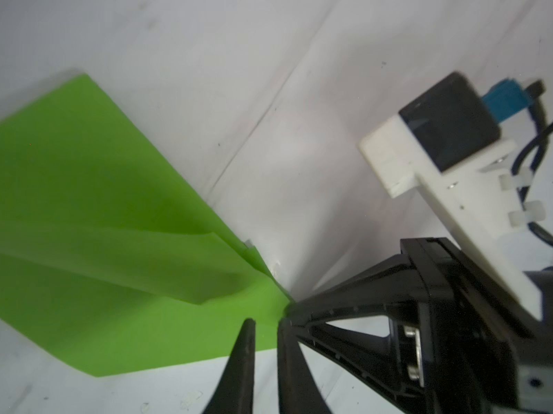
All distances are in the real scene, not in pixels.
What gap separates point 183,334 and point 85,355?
0.046 m

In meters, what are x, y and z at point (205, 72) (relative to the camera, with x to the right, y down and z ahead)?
(-0.037, -0.065, 0.117)

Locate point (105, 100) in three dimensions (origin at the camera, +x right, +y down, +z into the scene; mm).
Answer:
(-78, -46, 101)

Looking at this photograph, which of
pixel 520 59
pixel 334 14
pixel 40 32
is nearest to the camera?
pixel 40 32

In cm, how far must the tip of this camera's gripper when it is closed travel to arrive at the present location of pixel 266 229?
5.9

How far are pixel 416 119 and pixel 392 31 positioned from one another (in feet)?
0.324

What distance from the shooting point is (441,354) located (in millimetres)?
105

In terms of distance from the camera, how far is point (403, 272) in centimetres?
12.4

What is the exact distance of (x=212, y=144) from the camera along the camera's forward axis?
123 mm

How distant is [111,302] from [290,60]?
0.155 meters

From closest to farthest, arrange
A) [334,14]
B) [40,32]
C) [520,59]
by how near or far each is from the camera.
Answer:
[40,32]
[334,14]
[520,59]

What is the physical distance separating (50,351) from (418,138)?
0.628 ft

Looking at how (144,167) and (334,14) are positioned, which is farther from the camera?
(334,14)

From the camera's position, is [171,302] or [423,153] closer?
[423,153]

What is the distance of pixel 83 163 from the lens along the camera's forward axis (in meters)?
0.102

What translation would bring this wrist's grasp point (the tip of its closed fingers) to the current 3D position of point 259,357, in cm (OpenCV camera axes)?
(-0.6, 4.2, 5.7)

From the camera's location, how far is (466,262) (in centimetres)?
12.2

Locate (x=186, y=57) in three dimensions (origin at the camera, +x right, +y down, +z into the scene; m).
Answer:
(-0.045, -0.070, 0.113)

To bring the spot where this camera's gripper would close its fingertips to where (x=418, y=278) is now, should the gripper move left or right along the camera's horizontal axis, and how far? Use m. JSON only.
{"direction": "right", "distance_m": 0.073}

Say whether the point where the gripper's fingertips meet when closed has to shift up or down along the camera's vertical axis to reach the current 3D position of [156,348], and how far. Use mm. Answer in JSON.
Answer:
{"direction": "down", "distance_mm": 24}

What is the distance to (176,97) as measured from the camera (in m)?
0.114

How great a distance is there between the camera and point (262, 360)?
0.153 metres

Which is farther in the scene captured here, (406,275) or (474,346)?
(406,275)

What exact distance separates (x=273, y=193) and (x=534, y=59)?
27.8 cm

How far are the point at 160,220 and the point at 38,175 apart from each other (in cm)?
5.3

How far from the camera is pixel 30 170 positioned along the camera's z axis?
9.5 cm

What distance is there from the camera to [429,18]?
6.62 inches
